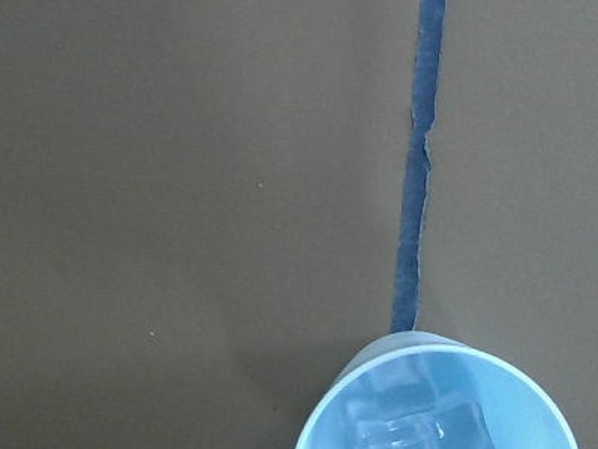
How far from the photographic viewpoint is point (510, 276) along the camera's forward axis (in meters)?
0.26

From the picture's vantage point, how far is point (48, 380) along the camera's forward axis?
0.899 feet

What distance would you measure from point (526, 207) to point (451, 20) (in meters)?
0.08

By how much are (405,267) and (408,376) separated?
0.131 ft

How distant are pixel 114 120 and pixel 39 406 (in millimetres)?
111

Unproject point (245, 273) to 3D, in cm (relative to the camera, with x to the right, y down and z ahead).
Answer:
(-2.0, 1.8, 26.7)

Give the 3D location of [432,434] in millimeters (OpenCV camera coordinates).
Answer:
(48, 76, 253)

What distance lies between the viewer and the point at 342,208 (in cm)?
26.3

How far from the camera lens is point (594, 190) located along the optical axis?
10.03 inches

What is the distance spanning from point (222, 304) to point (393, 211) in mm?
73

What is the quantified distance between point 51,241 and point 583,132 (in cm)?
20.5

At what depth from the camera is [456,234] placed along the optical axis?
0.851 feet

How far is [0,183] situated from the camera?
0.901ft

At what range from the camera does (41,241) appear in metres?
0.27

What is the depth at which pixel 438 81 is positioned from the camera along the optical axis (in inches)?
10.20

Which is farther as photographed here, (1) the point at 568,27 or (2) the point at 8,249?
(2) the point at 8,249

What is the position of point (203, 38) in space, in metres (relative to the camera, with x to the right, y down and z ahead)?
(-0.036, -0.071, 0.267)

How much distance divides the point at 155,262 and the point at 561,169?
15.7 centimetres

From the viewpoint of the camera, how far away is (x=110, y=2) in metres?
0.27
